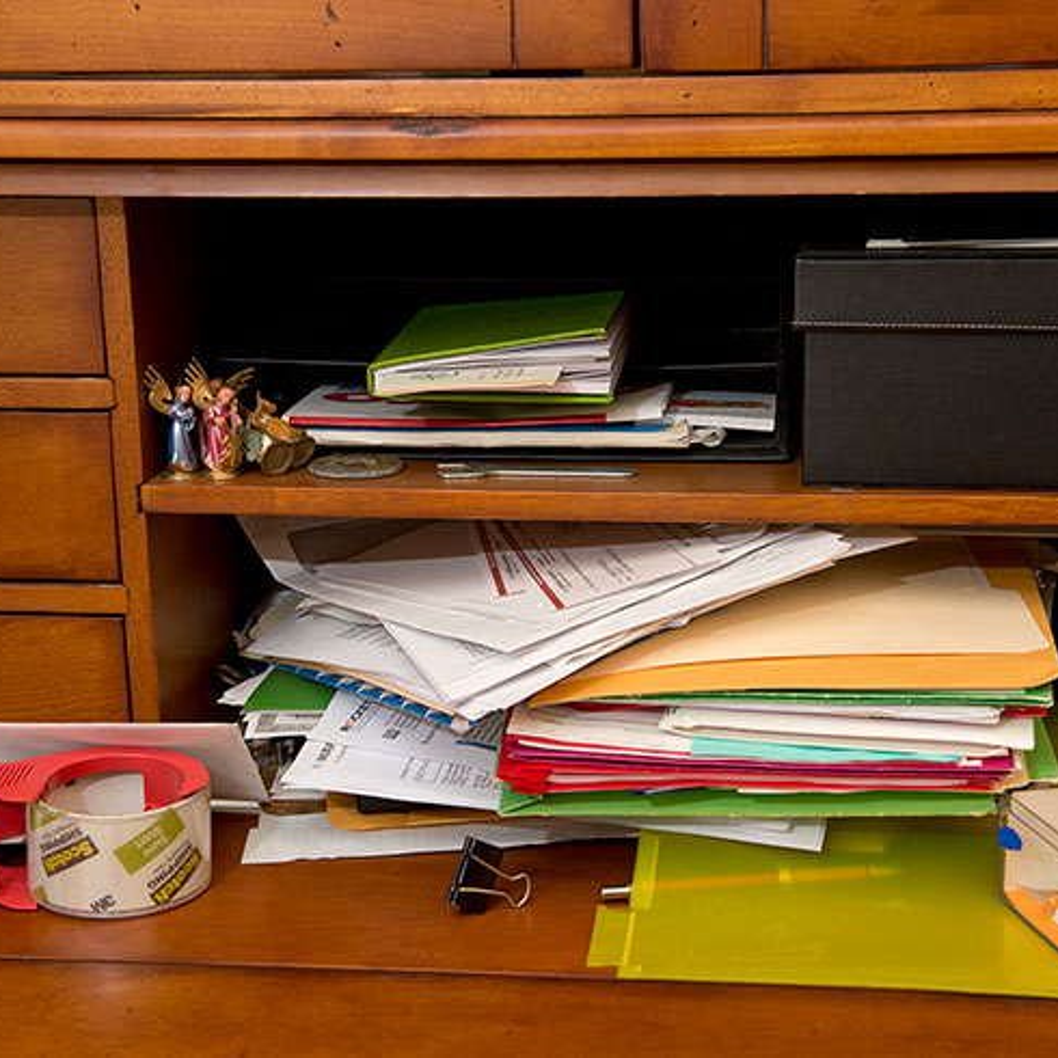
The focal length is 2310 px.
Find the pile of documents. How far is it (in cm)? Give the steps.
Pixel: (663, 668)
Endpoints: (249, 648), (1046, 687)
Apparent size = sqrt((1046 - 249)^2 + (687 - 648)^2) = 798 px
Real size ≈ 45.4 cm
Depth = focal length * real size / apparent size = 2310 * 45.4 / 798 = 131.4 cm
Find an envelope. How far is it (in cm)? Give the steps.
Pixel: (856, 633)
Endpoints: (532, 702), (1041, 603)
Apparent size = sqrt((1041 - 532)^2 + (702 - 603)^2) = 519 px
Real size ≈ 29.5 cm
Depth = focal length * real size / apparent size = 2310 * 29.5 / 519 = 131.3 cm
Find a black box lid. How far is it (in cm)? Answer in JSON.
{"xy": [979, 288], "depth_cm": 124.3}
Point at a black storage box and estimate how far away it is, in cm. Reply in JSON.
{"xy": [977, 363], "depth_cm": 125.2}
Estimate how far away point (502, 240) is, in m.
1.597
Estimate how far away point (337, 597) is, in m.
1.383
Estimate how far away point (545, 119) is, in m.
1.225
